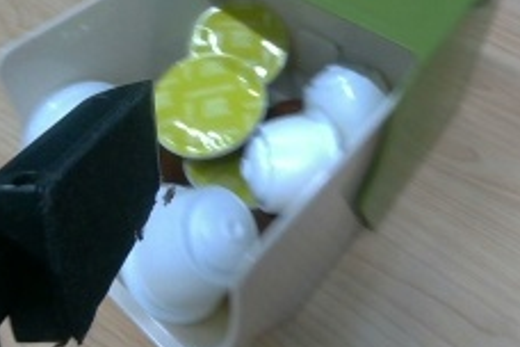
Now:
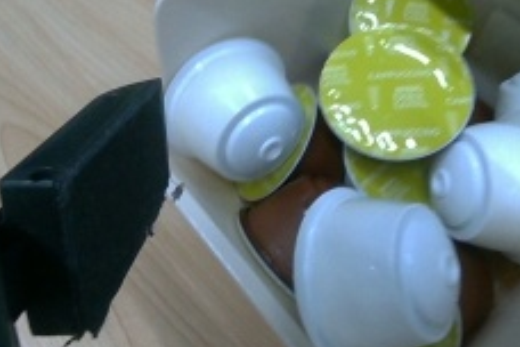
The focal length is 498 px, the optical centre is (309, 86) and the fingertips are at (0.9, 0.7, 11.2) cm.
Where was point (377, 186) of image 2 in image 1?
[211, 182]
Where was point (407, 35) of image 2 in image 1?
[217, 60]
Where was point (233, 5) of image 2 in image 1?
[77, 55]
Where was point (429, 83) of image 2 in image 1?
[230, 94]
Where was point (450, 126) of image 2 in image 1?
[246, 125]
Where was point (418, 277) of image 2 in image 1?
[204, 239]
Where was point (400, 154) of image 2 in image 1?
[208, 152]
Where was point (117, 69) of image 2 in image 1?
[11, 123]
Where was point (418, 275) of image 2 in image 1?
[204, 237]
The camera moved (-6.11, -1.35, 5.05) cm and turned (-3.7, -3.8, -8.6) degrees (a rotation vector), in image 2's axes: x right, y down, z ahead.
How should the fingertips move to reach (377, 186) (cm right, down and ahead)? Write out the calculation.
In image 1: (211, 182)
Lens distortion: small
With the camera's turn undone = (211, 182) rotated by (3.7, 3.8, 8.6) degrees = (235, 135)
Parallax in x = 235 − 377 = -142 px
Pixels from centre = 235 − 309 = -74 px
Depth = (focal length × move right − pixels from centre × move ahead) / parallax = (498 × (-6.11) − (-74) × 5.05) / (-142) = (-3042.78 − (-373.7)) / (-142) = -2669.08 / (-142) = 18.8 cm
Right of the camera = (x − centre x) × depth / focal length = (377 − 309) × 18.8 / 498 = 2.6 cm
Down from the camera = (y − centre y) × depth / focal length = (186 − 86) × 18.8 / 498 = 3.8 cm
Offset = (right, down, depth) − fingertips = (2.6, 3.8, 18.8) − (0.9, 0.7, 11.2) = (1.7, 3.1, 7.6) cm
Between the fingers? no
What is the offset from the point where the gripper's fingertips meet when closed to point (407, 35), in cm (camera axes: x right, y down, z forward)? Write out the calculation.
In image 1: (217, 60)
Lens distortion: small
With the camera's turn undone = (217, 60) rotated by (3.7, 3.8, 8.6) degrees = (258, 17)
Parallax in x = 258 − 407 = -149 px
Pixels from centre = 258 − 309 = -51 px
Depth = (focal length × move right − pixels from centre × move ahead) / parallax = (498 × (-6.11) − (-51) × 5.05) / (-149) = (-3042.78 − (-257.55)) / (-149) = -2785.23 / (-149) = 18.7 cm
Right of the camera = (x − centre x) × depth / focal length = (407 − 309) × 18.7 / 498 = 3.7 cm
Down from the camera = (y − centre y) × depth / focal length = (35 − 86) × 18.7 / 498 = -1.9 cm
Offset = (right, down, depth) − fingertips = (3.7, -1.9, 18.7) − (0.9, 0.7, 11.2) = (2.8, -2.6, 7.5) cm
Between the fingers? no
